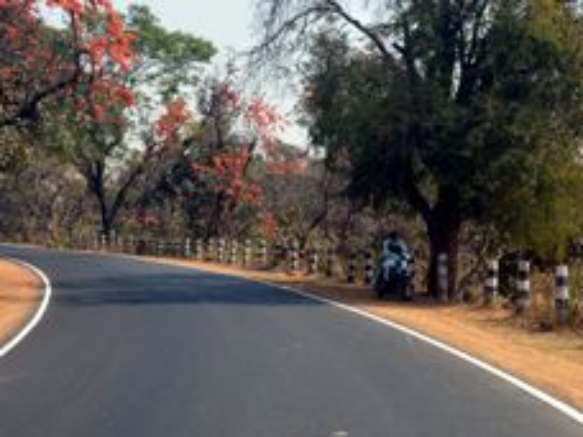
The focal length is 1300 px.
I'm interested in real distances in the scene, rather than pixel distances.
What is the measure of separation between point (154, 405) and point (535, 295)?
1564 cm

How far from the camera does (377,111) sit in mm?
28654

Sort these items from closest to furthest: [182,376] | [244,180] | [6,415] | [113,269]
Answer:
1. [6,415]
2. [182,376]
3. [113,269]
4. [244,180]

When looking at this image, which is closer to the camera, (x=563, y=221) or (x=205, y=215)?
(x=563, y=221)

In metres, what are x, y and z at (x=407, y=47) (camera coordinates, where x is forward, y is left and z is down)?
(30.01, -2.65, -3.92)

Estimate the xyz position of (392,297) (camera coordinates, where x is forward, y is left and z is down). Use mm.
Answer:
(28595, -2195, 1733)

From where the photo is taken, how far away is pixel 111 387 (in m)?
12.8

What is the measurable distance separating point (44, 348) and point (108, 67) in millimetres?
16878

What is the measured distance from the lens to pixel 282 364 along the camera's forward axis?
579 inches

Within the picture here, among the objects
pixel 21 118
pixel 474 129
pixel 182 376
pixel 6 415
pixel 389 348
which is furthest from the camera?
pixel 21 118

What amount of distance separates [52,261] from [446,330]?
27003 millimetres

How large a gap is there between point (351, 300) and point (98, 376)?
14329 millimetres

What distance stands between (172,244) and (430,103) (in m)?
31.2

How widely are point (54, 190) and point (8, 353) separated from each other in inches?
2438

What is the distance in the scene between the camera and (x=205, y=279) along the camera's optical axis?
33.9 m

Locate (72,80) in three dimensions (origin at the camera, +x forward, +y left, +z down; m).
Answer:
(32.25, 5.46, -3.45)

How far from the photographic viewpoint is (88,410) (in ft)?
37.1

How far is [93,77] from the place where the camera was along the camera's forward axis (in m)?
32.6

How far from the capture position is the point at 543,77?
93.3 ft

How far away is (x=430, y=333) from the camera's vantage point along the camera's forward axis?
19682mm

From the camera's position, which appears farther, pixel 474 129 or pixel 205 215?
pixel 205 215

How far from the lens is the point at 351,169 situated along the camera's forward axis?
102ft

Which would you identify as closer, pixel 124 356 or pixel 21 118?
pixel 124 356
